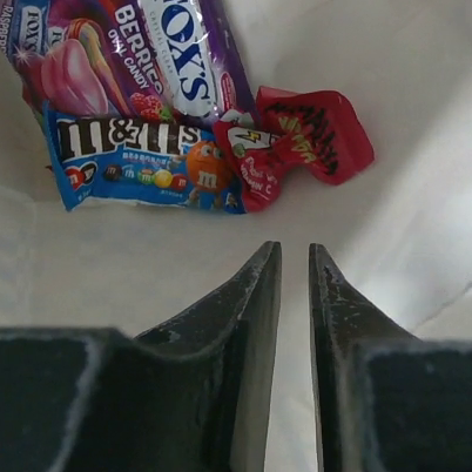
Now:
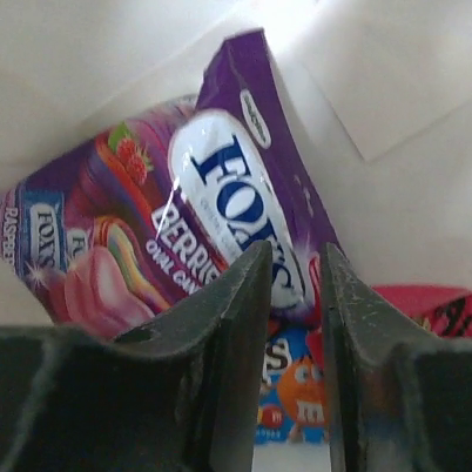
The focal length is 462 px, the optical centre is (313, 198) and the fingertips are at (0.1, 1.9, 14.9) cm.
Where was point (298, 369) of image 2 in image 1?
[204, 146]
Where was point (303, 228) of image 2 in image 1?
[220, 53]
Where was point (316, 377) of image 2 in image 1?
[216, 155]
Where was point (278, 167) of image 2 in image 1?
[208, 6]
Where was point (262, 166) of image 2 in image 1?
[196, 0]
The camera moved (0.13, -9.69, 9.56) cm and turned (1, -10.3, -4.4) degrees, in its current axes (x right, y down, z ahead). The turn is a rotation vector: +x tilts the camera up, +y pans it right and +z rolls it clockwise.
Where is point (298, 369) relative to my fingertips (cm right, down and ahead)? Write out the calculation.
Same point in image 1: (204, 146)
Lens distortion: small
Corrected for the turn = (204, 146) rotated by (-1, 10.3, 4.4) degrees = (293, 150)
Disparity in y = 150 - 369 = -219 px
Pixels from centre = 150 - 198 = -48 px
Depth = (focal length × move down - pixels from centre × move ahead) / disparity = (462 × (-9.69) - (-48) × 9.56) / (-219) = (-4476.78 - (-458.88)) / (-219) = -4017.9 / (-219) = 18.3 cm
Right of the camera = (x - centre x) × depth / focal length = (298 - 313) × 18.3 / 462 = -0.6 cm
Down from the camera = (y - centre y) × depth / focal length = (369 - 198) × 18.3 / 462 = 6.8 cm
From the fingertips = (right, down, depth) - fingertips = (-0.6, 6.8, 18.3) - (0.1, 1.9, 14.9) = (-0.7, 4.9, 3.4) cm
If I closed now, would that point be between the fingertips? no
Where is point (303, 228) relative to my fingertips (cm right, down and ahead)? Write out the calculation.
Same point in image 1: (220, 53)
Lens distortion: small
Corrected for the turn = (220, 53) rotated by (-1, 10.3, 4.4) degrees = (315, 61)
Disparity in y = 61 - 228 = -167 px
Pixels from centre = 61 - 198 = -137 px
Depth = (focal length × move down - pixels from centre × move ahead) / disparity = (462 × (-9.69) - (-137) × 9.56) / (-167) = (-4476.78 - (-1309.72)) / (-167) = -3167.06 / (-167) = 19.0 cm
Right of the camera = (x - centre x) × depth / focal length = (303 - 313) × 19.0 / 462 = -0.4 cm
Down from the camera = (y - centre y) × depth / focal length = (228 - 198) × 19.0 / 462 = 1.2 cm
From the fingertips = (right, down, depth) - fingertips = (-0.4, 1.2, 19.0) - (0.1, 1.9, 14.9) = (-0.5, -0.7, 4.1) cm
If I closed now, would that point be between the fingertips? no
